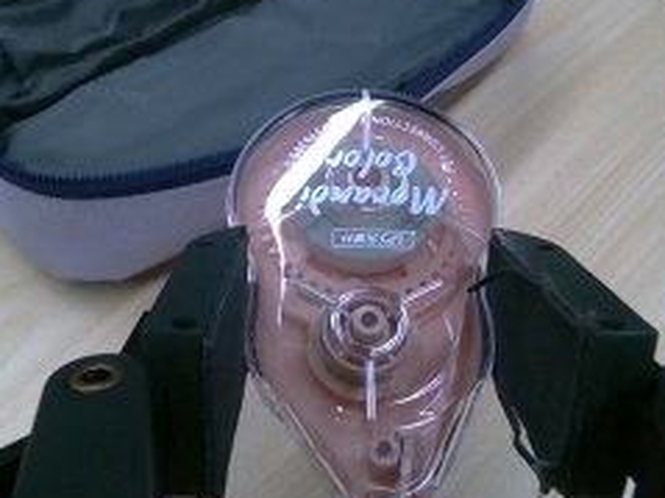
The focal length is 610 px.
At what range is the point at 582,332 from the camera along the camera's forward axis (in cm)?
7.2

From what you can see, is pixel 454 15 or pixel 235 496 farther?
pixel 454 15

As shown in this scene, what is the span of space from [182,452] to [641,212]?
0.601 ft

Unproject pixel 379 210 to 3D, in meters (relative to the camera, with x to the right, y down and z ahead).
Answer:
(0.008, -0.007, 0.104)

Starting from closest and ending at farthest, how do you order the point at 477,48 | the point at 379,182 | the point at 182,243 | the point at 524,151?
the point at 379,182 → the point at 182,243 → the point at 477,48 → the point at 524,151

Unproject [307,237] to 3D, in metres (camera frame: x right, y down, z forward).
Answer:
(-0.004, -0.002, 0.101)

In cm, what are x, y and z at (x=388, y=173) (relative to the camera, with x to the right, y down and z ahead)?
(1.0, -1.4, 11.0)

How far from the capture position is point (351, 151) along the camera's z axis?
11.4cm

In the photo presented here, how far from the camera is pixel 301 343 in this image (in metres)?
0.094

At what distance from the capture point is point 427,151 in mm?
114

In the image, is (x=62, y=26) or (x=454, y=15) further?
(x=454, y=15)

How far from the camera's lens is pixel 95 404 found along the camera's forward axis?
0.208ft

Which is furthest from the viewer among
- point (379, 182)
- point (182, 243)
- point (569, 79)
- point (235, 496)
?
point (569, 79)

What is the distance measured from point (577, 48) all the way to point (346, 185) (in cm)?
19.5

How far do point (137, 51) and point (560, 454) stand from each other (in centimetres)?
22.0

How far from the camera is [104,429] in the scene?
0.060m

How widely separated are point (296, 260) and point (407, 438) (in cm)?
3.3

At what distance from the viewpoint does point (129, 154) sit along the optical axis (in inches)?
8.14

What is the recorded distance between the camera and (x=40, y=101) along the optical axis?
217mm

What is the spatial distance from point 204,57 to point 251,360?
0.575 feet

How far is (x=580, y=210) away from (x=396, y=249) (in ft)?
0.425

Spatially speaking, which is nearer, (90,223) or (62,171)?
(90,223)

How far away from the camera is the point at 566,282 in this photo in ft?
0.272
